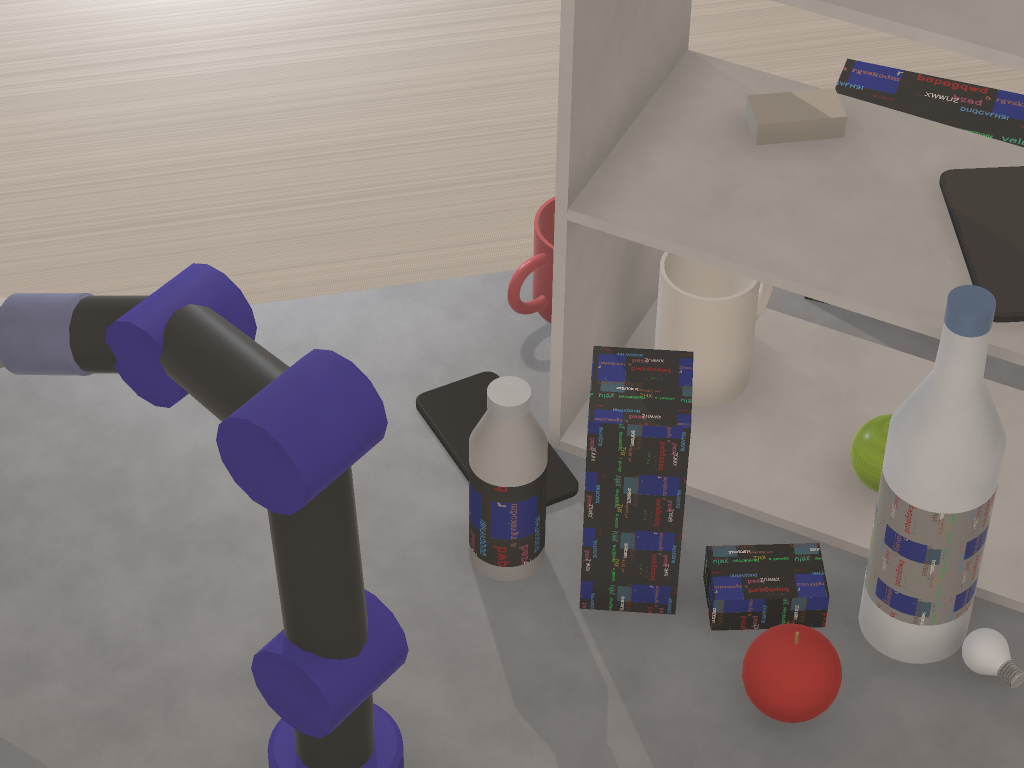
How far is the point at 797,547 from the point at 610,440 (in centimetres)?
19.5

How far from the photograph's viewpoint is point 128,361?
162.8cm

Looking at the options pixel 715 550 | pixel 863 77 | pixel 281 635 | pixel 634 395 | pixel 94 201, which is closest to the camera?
pixel 281 635

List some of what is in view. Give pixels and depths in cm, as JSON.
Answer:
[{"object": "bulb", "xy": [991, 656], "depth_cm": 169.7}]

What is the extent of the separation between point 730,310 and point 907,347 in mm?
200

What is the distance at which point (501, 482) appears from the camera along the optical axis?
5.603ft

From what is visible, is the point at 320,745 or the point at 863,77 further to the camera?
the point at 863,77

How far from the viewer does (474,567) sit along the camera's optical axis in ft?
5.857

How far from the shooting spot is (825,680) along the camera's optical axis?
5.415 ft

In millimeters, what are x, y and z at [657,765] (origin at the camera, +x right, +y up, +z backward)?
(97, -254, -1658)

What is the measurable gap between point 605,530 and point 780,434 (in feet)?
0.756

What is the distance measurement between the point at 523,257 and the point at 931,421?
2.964ft

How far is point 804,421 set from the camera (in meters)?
1.885

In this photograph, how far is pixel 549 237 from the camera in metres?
1.990

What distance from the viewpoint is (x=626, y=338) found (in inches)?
76.48

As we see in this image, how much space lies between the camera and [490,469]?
1703 mm

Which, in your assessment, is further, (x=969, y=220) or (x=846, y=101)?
(x=846, y=101)

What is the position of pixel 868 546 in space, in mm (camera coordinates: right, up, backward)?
(256, -117, -1792)
